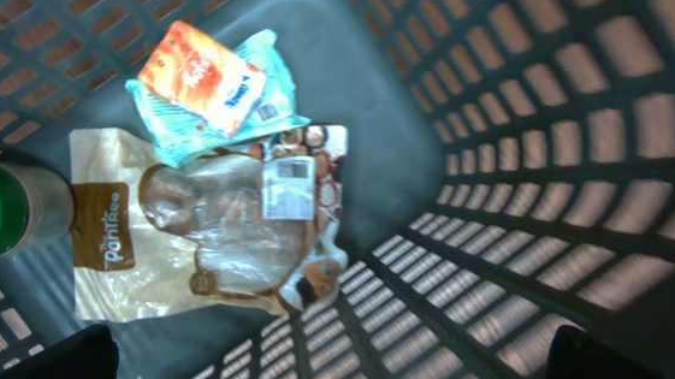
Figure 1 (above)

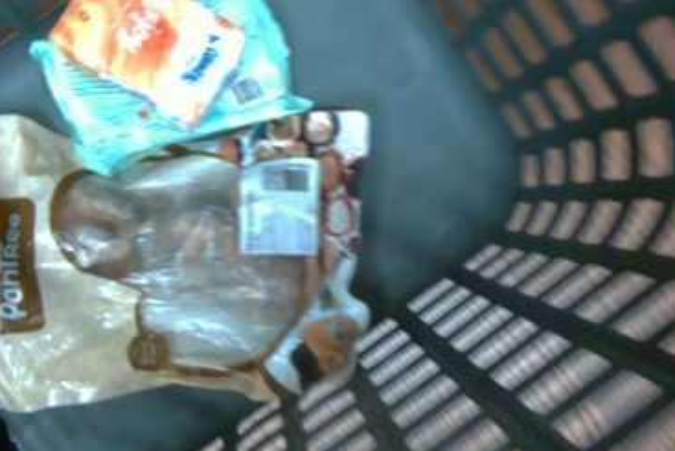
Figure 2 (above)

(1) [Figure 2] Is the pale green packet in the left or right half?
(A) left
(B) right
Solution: A
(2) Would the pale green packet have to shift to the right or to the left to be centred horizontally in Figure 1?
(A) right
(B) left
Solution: A
